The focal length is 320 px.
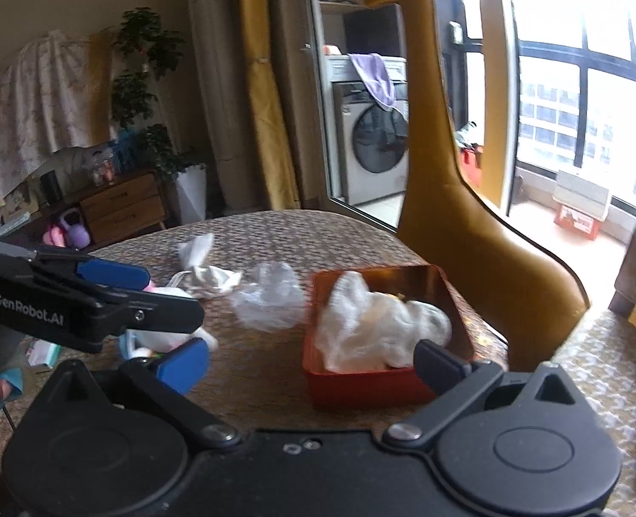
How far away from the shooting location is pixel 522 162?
202.7 cm

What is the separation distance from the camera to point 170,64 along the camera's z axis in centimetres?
149.9

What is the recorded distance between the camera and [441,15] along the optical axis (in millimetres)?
1818

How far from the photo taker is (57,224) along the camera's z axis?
1.459 m

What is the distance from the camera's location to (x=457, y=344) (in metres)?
0.330

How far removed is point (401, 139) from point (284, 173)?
2.850 feet

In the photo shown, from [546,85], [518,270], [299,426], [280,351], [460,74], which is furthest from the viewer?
[460,74]

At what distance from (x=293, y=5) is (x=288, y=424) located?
1801 mm

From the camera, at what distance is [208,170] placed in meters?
1.943

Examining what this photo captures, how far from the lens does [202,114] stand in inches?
68.72

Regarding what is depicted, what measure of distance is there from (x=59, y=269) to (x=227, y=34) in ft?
5.918

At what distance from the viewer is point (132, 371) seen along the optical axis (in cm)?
7.5

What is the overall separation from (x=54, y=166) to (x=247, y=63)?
56.26 inches

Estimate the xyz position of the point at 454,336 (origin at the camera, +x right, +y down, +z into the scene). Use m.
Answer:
(0.164, 0.092, 0.346)

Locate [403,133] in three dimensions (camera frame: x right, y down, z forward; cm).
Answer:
(59.1, -86.5, 201.4)

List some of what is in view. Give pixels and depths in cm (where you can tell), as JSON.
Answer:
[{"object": "red tin", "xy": [319, 372]}, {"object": "white gauze cloth", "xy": [379, 326], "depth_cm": 32.9}, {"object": "crumpled clear plastic bag", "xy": [268, 303]}]

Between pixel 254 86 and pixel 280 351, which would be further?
pixel 254 86

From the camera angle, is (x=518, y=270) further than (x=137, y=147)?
No
